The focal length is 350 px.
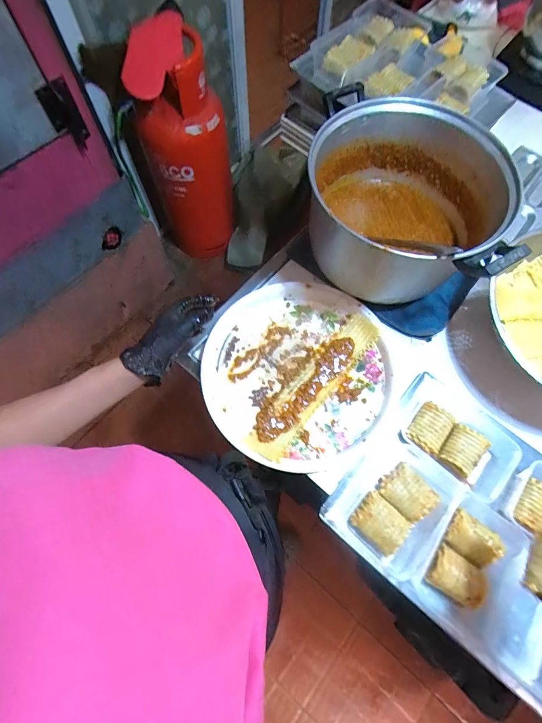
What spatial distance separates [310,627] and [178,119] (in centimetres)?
178.1

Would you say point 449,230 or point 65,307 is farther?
point 65,307

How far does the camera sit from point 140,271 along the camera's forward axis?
4.745ft

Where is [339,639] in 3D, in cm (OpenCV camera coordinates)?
(23.3, 93.8, 120.0)

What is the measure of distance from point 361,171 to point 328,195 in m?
0.082

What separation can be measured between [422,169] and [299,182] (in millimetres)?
1035

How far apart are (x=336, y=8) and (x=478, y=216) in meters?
1.836

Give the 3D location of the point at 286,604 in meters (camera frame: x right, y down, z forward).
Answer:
(0.052, 0.820, 1.199)

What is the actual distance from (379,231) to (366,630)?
130.0 centimetres

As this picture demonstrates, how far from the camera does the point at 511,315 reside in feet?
2.076

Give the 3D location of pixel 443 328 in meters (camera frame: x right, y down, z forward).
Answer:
(0.344, -0.066, 0.691)

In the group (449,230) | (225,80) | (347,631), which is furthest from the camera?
(225,80)

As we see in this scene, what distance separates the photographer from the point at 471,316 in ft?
2.301

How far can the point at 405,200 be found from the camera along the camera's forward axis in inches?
28.54

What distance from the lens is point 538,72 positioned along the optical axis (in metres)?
0.930

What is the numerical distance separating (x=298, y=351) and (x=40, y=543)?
1.692ft

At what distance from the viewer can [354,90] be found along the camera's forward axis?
0.613 metres

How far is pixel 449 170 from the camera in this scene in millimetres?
670

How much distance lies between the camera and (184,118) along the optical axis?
3.934 ft

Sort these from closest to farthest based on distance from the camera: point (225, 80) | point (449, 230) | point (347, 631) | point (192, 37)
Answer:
1. point (449, 230)
2. point (192, 37)
3. point (347, 631)
4. point (225, 80)

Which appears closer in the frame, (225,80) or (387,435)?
(387,435)

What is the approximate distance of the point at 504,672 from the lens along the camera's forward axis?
1.621 ft
